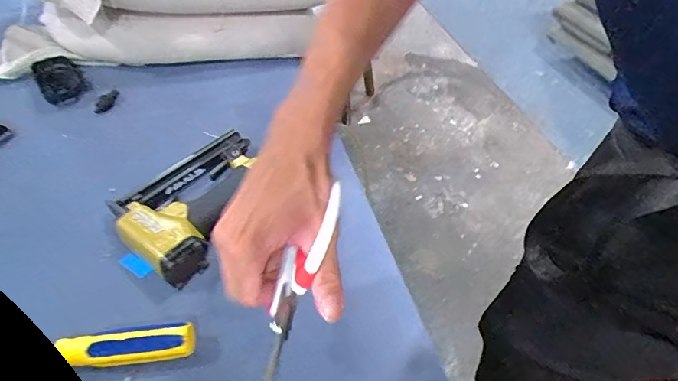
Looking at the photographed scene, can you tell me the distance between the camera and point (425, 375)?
393 millimetres

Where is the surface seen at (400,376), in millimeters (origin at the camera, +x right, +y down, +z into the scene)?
(53, 161, 388)

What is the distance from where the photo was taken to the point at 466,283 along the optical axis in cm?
134.3

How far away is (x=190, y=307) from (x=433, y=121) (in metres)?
1.63

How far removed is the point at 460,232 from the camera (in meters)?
1.50

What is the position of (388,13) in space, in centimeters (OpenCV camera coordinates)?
(3.9, -14.1, 35.7)

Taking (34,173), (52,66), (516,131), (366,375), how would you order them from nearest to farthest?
(366,375), (34,173), (52,66), (516,131)

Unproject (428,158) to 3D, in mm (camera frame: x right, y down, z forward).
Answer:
(352, -124, 1751)

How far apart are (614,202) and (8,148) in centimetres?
72.4

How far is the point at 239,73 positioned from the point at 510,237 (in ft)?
3.54

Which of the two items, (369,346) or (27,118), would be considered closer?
(369,346)

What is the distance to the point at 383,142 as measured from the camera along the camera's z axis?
1.80m

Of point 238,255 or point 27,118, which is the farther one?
point 27,118

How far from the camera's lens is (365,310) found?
43.7cm

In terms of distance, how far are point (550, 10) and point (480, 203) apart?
1.59 meters

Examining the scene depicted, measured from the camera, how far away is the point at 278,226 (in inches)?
11.90

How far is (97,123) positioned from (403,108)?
1477 mm

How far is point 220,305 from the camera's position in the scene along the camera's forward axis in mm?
438

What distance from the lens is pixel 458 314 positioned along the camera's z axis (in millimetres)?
1265

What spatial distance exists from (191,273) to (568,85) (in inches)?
82.02

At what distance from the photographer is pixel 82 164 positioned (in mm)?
632

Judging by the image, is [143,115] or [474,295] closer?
[143,115]

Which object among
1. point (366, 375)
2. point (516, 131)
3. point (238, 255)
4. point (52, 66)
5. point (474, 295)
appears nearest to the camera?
point (238, 255)
